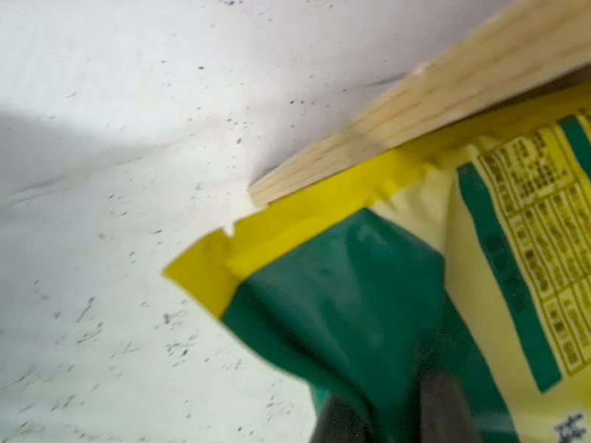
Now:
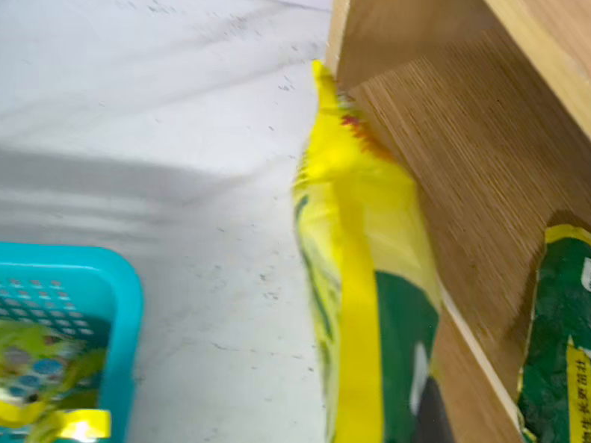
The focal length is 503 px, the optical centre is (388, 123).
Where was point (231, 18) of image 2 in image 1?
out of view
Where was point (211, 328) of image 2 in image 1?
[73, 404]
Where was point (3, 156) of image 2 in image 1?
out of view
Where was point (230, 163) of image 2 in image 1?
[126, 121]
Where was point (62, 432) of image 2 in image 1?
out of view
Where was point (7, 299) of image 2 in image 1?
out of view
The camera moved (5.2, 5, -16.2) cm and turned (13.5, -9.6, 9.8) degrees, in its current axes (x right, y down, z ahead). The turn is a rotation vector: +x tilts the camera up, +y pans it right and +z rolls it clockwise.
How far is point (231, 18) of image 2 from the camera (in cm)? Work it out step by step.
Match in image 1: out of view, so can't triangulate
Depth by eye: about 50.5 cm
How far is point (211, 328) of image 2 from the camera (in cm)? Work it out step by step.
Match in image 1: (73, 404)
Lens distortion: small, but non-square pixels can throw off triangulation
Depth by eye: about 37.4 cm
